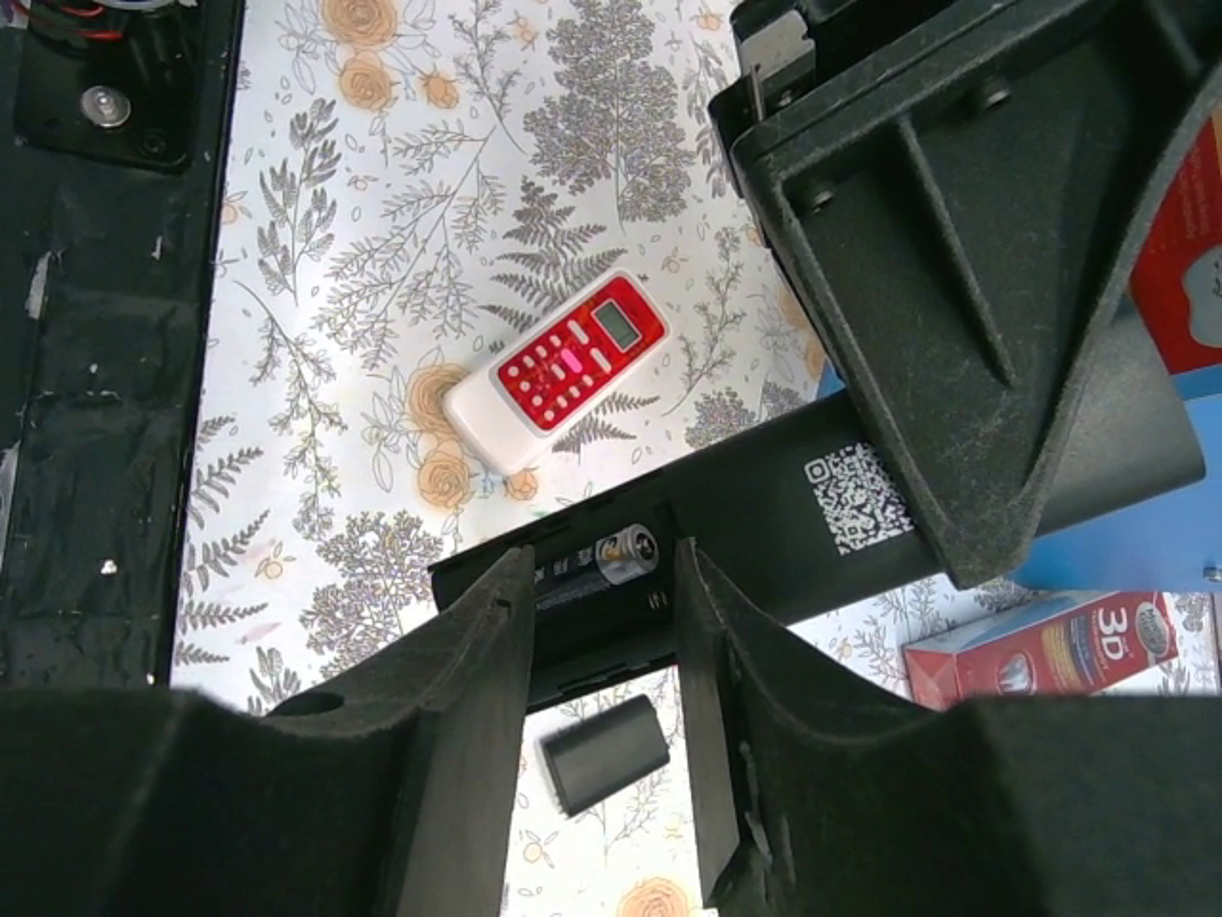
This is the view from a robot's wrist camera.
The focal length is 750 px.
| grip width for the remote control | 2.0 in |
| farther from lens, the battery or the remote control | the remote control |
